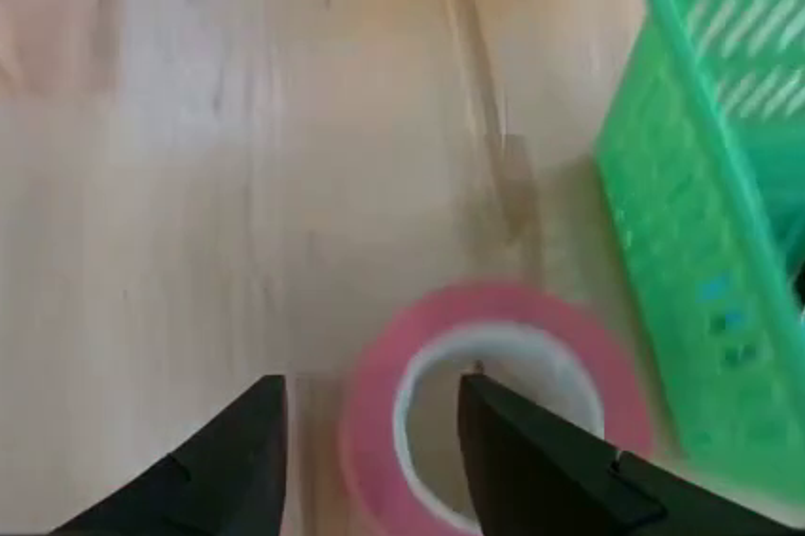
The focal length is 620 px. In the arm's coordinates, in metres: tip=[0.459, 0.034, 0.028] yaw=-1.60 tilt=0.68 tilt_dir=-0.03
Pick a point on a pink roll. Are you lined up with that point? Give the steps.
Pink roll: pixel (375, 430)
Going straight down, the gripper lands at: (381, 421)
Offset right in the picture ≈ -0.001 m
Offset up in the picture ≈ -0.002 m
Picture right, in the arm's axes = (cos(yaw), sin(yaw)) = (cos(-1.60), sin(-1.60)) = (-0.029, -1.000)
Picture up, in the arm's axes = (-sin(yaw), cos(yaw)) = (1.000, -0.029)
Move = offset right × picture right + offset up × picture up = -0.001 × (-0.029, -1.000) + (-0.002) × (1.000, -0.029) = (-0.002, 0.001) m
Target = tip + move = (0.459, 0.034) + (-0.002, 0.001) = (0.457, 0.035) m
Length of the move = √((-0.002)² + 0.001²) = 0.002 m
Lined up (within 0.02 m)? 0.002 < 0.02, so yes
